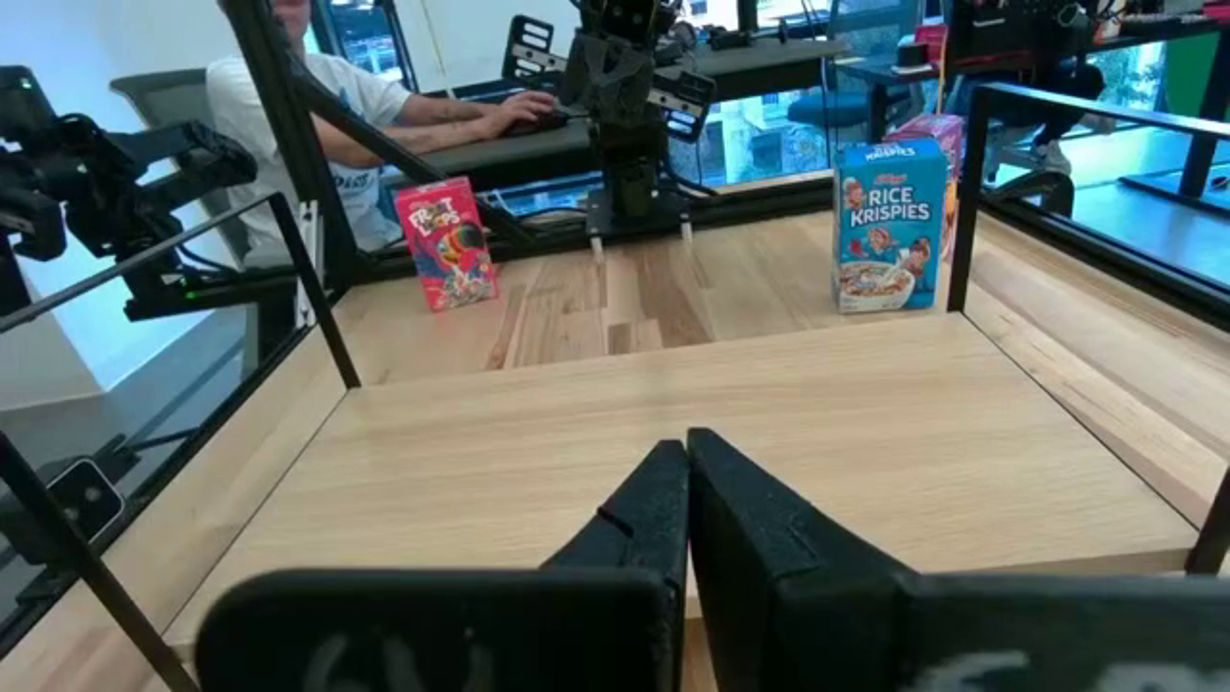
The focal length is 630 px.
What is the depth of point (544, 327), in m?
0.572
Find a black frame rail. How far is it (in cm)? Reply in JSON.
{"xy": [1184, 289], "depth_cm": 44.3}
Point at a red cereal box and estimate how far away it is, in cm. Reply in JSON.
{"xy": [437, 210], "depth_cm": 60.9}
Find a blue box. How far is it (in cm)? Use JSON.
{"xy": [890, 181], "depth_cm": 45.2}
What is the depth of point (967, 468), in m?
0.271
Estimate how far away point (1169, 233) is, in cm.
255.2
